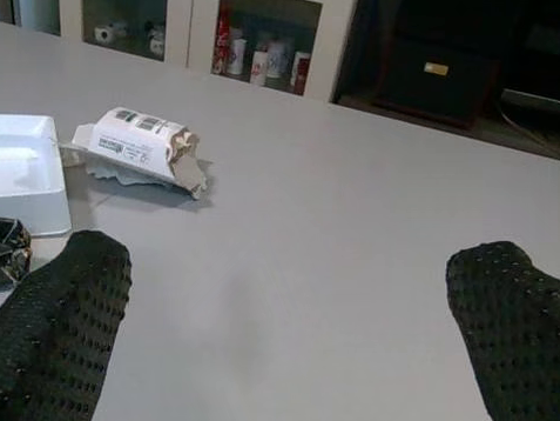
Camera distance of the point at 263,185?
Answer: around 435 millimeters
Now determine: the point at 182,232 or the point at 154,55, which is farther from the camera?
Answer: the point at 154,55
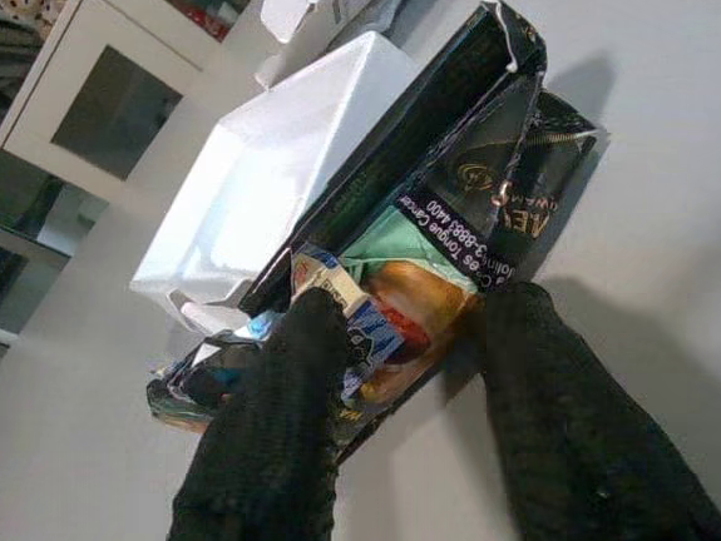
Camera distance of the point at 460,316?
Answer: around 101 millimeters
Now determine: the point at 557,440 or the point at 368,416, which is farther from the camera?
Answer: the point at 368,416
